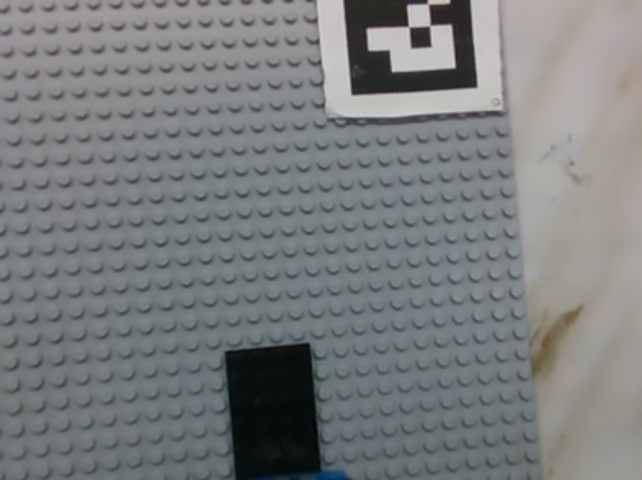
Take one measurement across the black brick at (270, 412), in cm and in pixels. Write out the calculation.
Actual size ≈ 3.2 cm
Edge pixels: (231, 416), (315, 408)
Size in the image = √((315 − 231)² + (416 − 408)²) = 84 px
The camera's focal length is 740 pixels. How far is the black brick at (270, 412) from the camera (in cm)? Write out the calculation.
Distance from the camera = focal length × actual size / size in the image = 740 × 3.2 / 84 = 28.2 cm
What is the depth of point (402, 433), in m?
0.284
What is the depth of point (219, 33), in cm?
27.8
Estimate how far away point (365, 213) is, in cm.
28.4
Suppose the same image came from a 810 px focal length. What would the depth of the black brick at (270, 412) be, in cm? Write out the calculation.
Distance from the camera = focal length × actual size / size in the image = 810 × 3.2 / 84 = 30.9 cm
